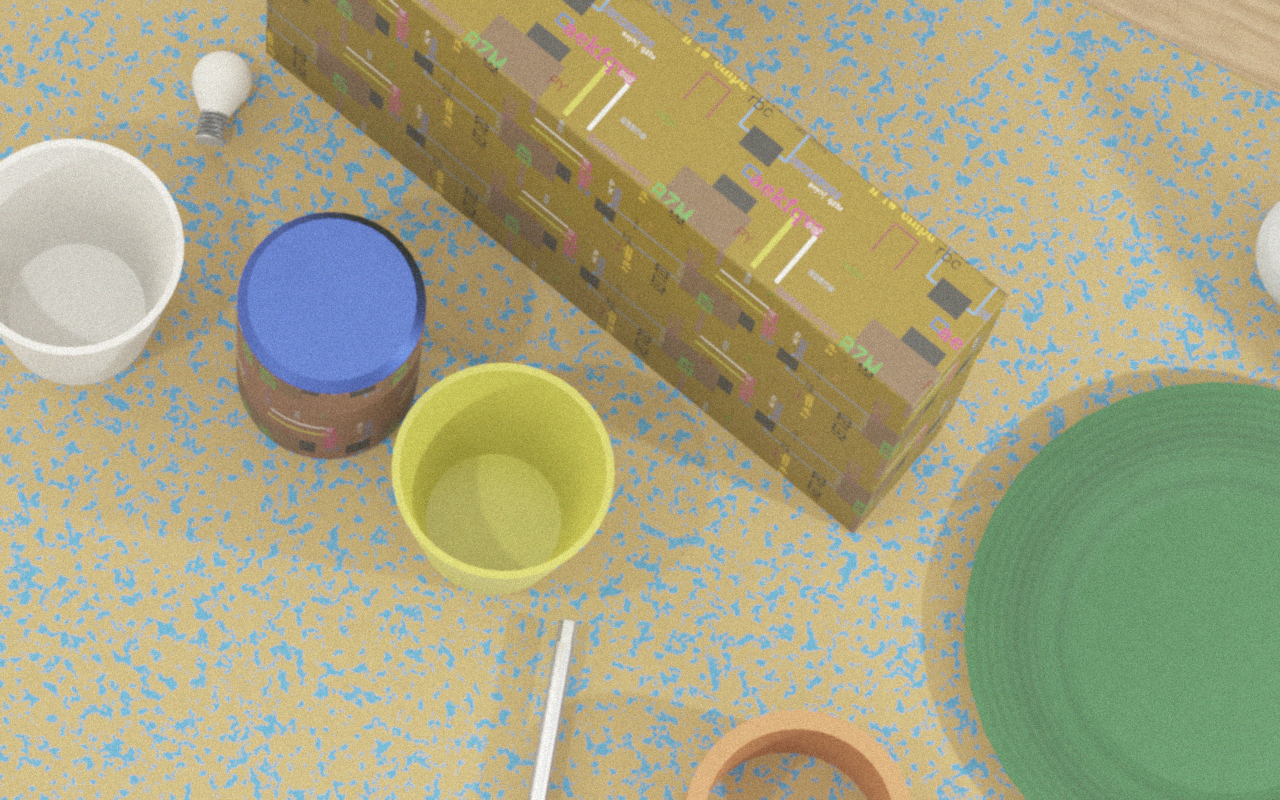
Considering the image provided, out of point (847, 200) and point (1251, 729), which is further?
point (1251, 729)

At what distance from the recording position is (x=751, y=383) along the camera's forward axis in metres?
2.107

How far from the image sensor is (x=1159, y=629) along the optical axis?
2.173 meters

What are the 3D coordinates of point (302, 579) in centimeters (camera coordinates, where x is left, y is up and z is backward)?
(13.7, -7.3, -215.6)

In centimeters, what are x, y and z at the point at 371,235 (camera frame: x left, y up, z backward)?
(10.5, 6.4, -208.2)

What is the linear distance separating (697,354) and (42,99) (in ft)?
0.984

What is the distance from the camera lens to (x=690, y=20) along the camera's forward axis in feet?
7.321

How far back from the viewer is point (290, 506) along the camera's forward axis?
2.164 m

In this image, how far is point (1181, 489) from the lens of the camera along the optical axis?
2.188 metres

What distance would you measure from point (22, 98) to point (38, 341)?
106mm

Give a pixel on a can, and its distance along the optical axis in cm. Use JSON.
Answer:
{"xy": [329, 334], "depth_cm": 207.0}

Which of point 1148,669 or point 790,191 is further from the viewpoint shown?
point 1148,669

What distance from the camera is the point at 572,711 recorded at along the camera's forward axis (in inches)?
84.65

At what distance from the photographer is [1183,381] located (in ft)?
7.238

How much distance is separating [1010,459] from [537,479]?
196 mm

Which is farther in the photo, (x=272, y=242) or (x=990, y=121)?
(x=990, y=121)

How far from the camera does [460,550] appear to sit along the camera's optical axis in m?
2.160

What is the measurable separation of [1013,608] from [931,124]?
0.212 meters
